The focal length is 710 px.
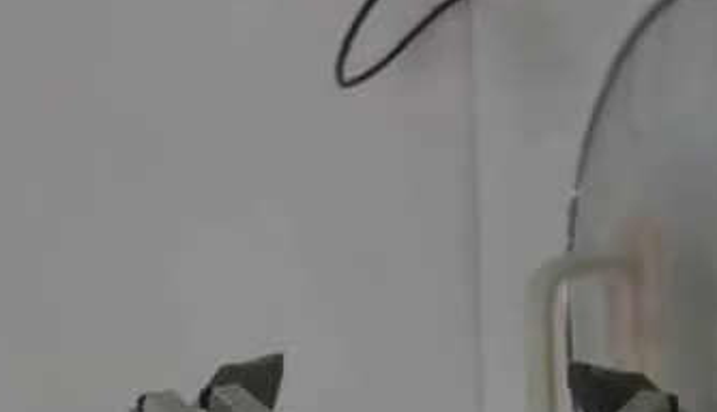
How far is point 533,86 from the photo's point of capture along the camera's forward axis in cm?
46.9

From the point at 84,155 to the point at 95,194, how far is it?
0.036 m

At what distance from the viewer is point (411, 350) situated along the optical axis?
64.5 centimetres

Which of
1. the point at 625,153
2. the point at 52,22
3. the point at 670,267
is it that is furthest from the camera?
the point at 52,22

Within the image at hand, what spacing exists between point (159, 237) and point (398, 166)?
0.223 m

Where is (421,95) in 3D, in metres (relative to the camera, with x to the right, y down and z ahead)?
(0.059, -0.101, 0.648)

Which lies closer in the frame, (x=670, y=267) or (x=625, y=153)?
(x=670, y=267)

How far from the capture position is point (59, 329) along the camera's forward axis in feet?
2.092

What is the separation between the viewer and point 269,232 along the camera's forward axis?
0.641 metres

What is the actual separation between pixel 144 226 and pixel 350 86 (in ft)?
0.731

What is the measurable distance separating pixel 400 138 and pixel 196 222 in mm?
198

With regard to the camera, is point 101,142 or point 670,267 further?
point 101,142

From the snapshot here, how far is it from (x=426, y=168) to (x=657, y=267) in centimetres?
37.1

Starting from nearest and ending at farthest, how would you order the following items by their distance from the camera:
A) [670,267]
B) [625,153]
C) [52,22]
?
1. [670,267]
2. [625,153]
3. [52,22]

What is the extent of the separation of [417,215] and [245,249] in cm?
15.8

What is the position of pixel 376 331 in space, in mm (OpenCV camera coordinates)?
(17, 114, 644)

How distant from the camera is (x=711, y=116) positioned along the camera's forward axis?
0.813 ft

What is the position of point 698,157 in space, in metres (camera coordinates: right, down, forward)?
(0.126, -0.018, 0.255)

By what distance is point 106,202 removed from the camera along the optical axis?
639mm

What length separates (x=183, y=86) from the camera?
0.639 meters

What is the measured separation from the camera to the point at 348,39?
0.614m

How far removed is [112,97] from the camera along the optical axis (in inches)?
25.15

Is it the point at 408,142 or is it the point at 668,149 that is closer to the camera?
the point at 668,149
